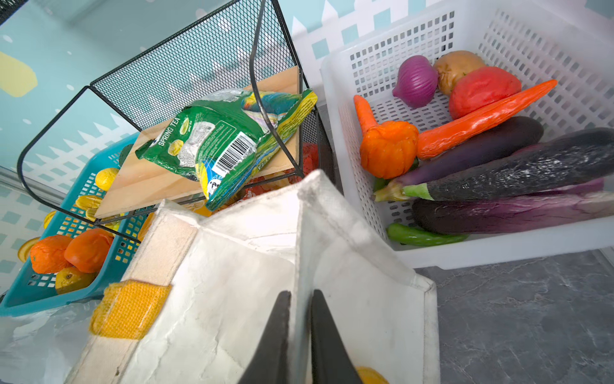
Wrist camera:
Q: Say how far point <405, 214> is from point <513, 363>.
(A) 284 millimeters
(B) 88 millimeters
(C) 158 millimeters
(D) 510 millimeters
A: C
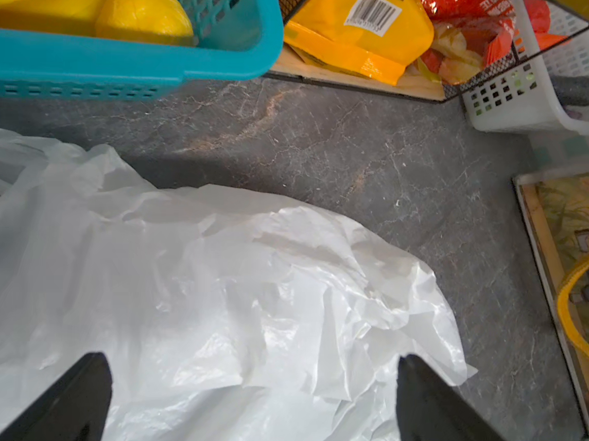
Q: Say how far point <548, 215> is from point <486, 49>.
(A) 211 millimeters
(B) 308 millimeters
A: B
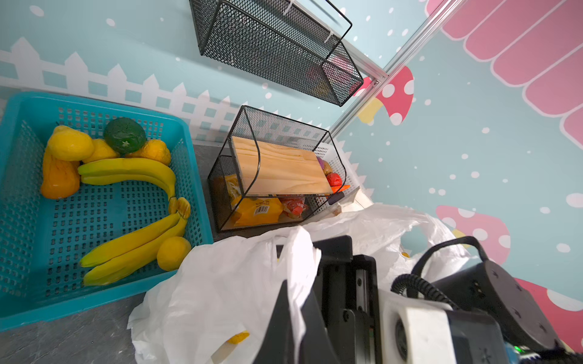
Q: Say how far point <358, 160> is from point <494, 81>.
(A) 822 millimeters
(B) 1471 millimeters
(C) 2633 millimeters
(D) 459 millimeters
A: D
